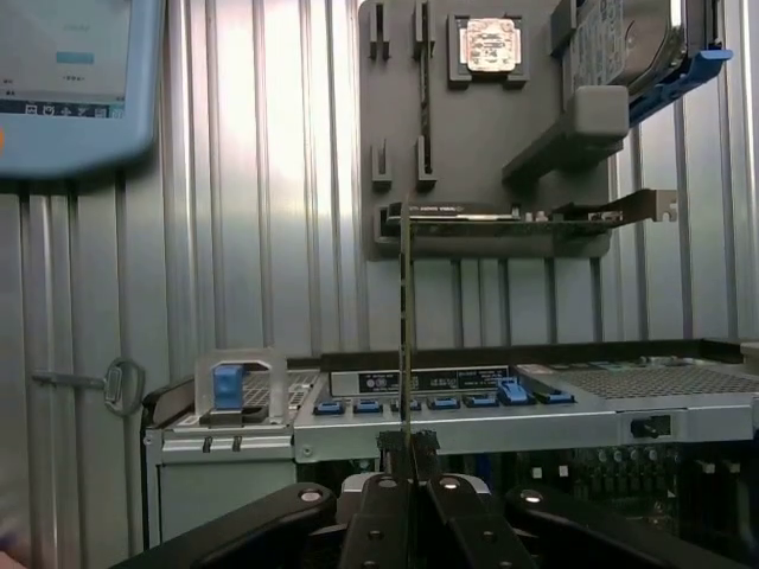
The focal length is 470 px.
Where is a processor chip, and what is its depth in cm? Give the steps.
Position in the image: (493, 38)
Opposite edges: (466, 45), (520, 45)
Apparent size = 520 - 466 = 54 px
Real size ≈ 4.4 cm
Depth = focal length × real size / apparent size = 470 × 4.4 / 54 = 38.3 cm
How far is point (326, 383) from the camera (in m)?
0.352
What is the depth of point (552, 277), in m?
0.394
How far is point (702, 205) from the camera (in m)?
0.398
